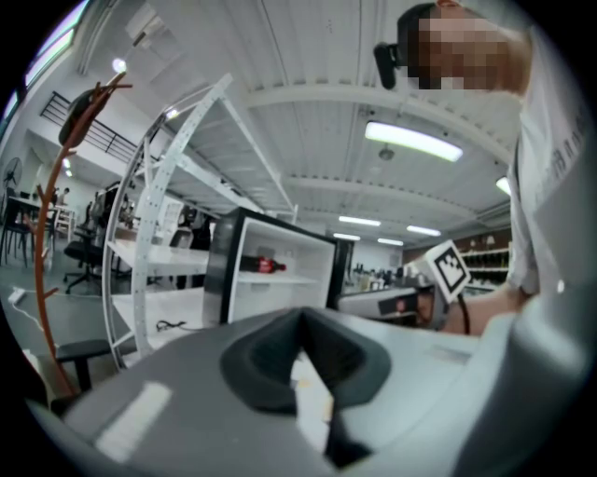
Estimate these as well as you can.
the surface at (x=421, y=246) depth from viewpoint (metres): 4.8
camera range to the surface at (x=339, y=118) (metres): 1.4
the surface at (x=371, y=214) z distance from camera (metres): 4.1
the surface at (x=193, y=237) or the surface at (x=274, y=168) in front: surface at (x=193, y=237)
which farther the surface at (x=307, y=120) or the surface at (x=345, y=216): surface at (x=345, y=216)
est. distance the surface at (x=193, y=237) to the surface at (x=345, y=216) (metres): 4.1
